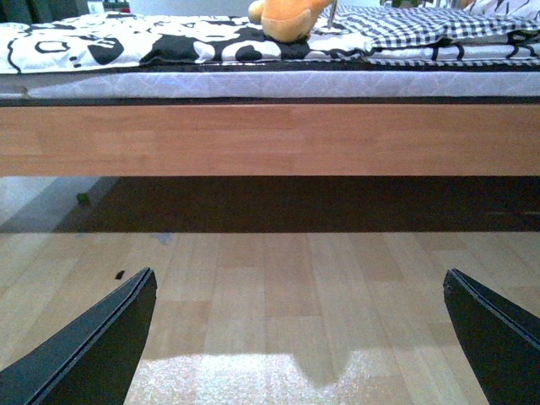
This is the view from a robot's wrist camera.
From where the picture was taken, pixel column 85, row 326 is about 7 cm away.
Going straight from pixel column 91, row 240 to pixel column 62, row 367 covers 109 cm.
The depth of pixel column 130, row 67 is 72 cm.
The range from the camera to pixel column 91, row 363 is 7 cm.
From the viewpoint of this photo, pixel column 143, row 150 is 77 cm away.
Of pixel column 91, row 240 and pixel column 62, row 367, the one farther from the camera is pixel column 91, row 240.
Pixel column 89, row 388 lies at a distance from pixel column 143, row 150 of about 77 cm.
The range from the camera to pixel column 89, row 388 is 7 cm.
